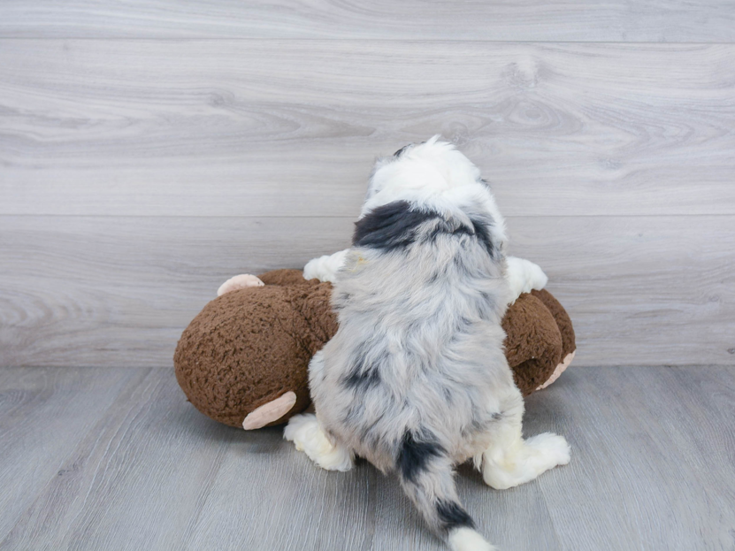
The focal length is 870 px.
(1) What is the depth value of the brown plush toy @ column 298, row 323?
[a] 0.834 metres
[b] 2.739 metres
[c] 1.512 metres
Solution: a
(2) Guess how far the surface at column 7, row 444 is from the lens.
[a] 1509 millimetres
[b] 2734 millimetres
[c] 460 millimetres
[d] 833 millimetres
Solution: d
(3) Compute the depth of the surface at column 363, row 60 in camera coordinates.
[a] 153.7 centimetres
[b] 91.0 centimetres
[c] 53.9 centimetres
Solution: b
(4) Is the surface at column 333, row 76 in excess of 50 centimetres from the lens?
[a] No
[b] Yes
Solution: b
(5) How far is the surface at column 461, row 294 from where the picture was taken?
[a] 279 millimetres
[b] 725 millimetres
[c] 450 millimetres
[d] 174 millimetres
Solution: b
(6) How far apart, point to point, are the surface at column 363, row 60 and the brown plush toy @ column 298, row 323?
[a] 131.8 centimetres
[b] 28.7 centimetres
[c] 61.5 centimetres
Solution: b
